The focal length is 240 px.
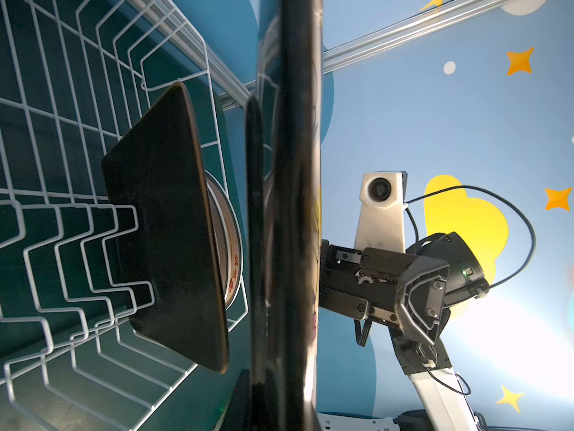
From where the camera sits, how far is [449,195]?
2.174 ft

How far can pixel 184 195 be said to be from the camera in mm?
179

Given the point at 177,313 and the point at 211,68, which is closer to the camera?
the point at 177,313

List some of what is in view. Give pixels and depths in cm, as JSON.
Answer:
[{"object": "black-backed square plate", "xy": [166, 230], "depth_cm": 20.3}]

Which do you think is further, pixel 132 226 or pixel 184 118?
pixel 132 226

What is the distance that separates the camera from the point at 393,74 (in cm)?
67.1

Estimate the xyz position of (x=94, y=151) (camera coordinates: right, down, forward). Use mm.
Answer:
(-245, -75, 294)

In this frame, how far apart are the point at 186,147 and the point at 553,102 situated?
31.67 inches

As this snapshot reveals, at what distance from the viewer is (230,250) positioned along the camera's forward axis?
245 mm

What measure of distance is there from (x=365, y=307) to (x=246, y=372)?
0.174 metres

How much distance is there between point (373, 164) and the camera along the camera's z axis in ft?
2.280

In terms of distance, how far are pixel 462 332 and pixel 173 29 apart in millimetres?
895

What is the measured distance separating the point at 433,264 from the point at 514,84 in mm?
656

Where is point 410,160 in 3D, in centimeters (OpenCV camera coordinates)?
(31.7, -12.9, 67.6)

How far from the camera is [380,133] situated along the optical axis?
687 millimetres

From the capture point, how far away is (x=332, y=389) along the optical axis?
768 millimetres

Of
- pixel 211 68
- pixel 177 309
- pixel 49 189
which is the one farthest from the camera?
pixel 211 68

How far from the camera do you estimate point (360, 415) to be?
747mm
